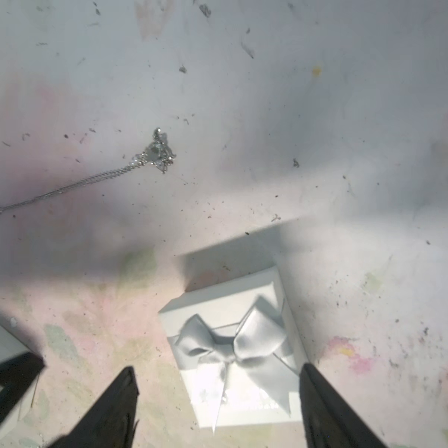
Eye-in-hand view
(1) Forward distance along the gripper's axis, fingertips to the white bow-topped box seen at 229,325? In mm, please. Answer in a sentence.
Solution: Projected onto the approach axis, the distance from the fingertips to the white bow-topped box seen at 229,325 comes to 38 mm.
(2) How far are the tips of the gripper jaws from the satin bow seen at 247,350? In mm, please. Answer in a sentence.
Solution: Measured at the fingertips, my distance to the satin bow seen at 247,350 is 40 mm.
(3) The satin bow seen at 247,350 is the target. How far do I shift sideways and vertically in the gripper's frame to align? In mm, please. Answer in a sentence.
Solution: The sideways and vertical offset from the gripper's axis to the satin bow seen at 247,350 is 17 mm to the right and 21 mm down.
